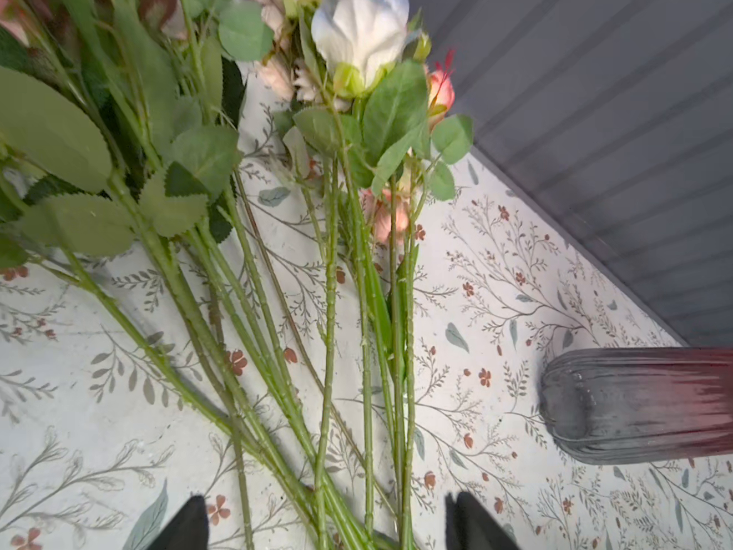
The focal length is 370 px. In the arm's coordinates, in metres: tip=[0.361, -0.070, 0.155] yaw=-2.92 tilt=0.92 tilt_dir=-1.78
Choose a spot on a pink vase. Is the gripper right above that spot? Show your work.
Pink vase: pixel (633, 405)
Spot straight below the gripper: (202, 478)
Error right in the picture ≈ 0.323 m
Error up in the picture ≈ 0.042 m
Picture right, in the arm's axes = (cos(yaw), sin(yaw)) = (cos(-2.92), sin(-2.92)) = (-0.976, -0.220)
Picture up, in the arm's axes = (-sin(yaw), cos(yaw)) = (0.220, -0.976)
Move = error right × picture right + error up × picture up = 0.323 × (-0.976, -0.220) + 0.042 × (0.220, -0.976) = (-0.306, -0.112) m
Goal = tip + move = (0.361, -0.070) + (-0.306, -0.112) = (0.055, -0.182) m
Distance to move = √((-0.306)² + (-0.112)²) = 0.326 m
Lined up (within 0.02 m)? 0.326 ≥ 0.02, so no
